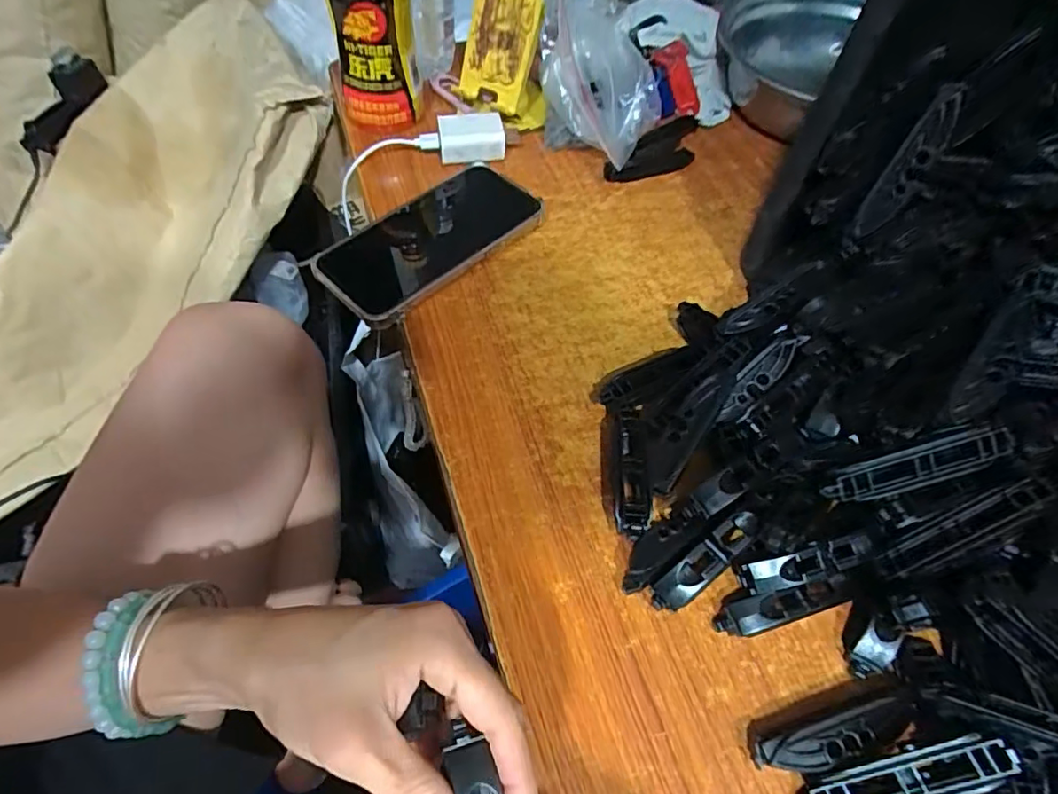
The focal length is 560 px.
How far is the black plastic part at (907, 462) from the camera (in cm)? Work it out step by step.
Edges: (827, 497), (1013, 435)
Actual size ~ 9.0 cm
Size in pixels = sqrt((1013 - 827)**2 + (497 - 435)**2) = 196 px
Depth = focal length * actual size / size in pixels = 560 * 9.0 / 196 = 25.7 cm
